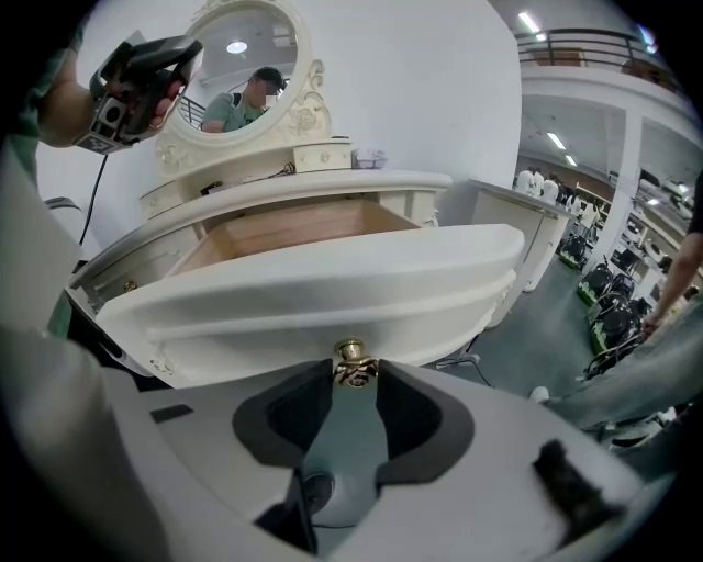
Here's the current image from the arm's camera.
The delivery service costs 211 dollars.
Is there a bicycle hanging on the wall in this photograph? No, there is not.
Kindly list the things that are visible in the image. A white dressing table, an oval mirror, an open drawer, metallic knobs, gripper jaws, a handheld device, people, a railing and ceiling lights are visible.
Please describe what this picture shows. A gripper is positioned at the ornate knob of an open drawer in a white dressing table with an oval mirror, inside a large indoor space with people nearby.
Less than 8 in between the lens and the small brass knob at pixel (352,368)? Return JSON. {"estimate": true}
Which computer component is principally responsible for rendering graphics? The graphics processing unit (GPU)
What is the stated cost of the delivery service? 211 dollars
